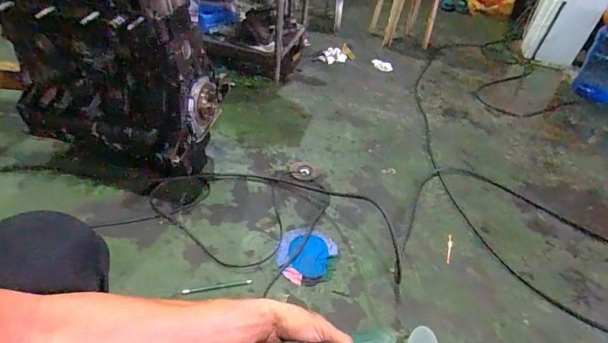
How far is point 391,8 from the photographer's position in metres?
2.383

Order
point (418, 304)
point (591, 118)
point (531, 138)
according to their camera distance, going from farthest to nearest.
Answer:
point (591, 118)
point (531, 138)
point (418, 304)

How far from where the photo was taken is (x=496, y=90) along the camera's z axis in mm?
2150

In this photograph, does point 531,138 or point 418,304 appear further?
point 531,138

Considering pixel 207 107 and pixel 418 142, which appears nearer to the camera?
pixel 207 107

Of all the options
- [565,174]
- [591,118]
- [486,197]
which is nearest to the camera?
[486,197]

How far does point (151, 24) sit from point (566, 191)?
1.472 meters

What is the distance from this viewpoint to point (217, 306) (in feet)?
1.443

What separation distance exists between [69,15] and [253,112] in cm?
85.5

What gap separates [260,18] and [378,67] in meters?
0.718

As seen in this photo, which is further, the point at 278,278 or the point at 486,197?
the point at 486,197

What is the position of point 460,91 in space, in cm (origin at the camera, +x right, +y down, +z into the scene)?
(85.4, -43.3, 198.5)

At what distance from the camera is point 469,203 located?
4.067ft

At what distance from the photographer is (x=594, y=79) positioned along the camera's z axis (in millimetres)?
2081

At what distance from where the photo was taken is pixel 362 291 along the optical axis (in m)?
0.895

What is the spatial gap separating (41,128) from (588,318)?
5.014 ft

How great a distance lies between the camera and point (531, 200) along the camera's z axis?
129.1 cm

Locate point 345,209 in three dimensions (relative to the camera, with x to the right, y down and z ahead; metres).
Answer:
(0.125, 0.116, 1.112)

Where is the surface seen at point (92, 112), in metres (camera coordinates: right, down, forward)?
(-0.560, -0.157, 0.966)

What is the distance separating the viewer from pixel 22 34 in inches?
32.72

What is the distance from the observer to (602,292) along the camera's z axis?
3.185 feet

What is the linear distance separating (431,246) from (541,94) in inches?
73.23

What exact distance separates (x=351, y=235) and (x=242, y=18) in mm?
1346
